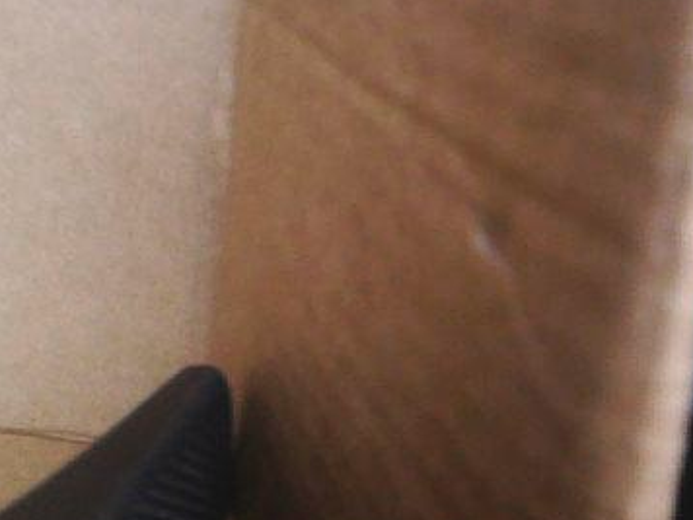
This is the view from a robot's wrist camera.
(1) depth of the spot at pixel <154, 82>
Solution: Approx. 15.7 cm.
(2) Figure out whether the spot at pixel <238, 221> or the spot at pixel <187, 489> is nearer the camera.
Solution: The spot at pixel <187, 489>.
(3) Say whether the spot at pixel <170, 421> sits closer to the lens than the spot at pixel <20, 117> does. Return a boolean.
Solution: True
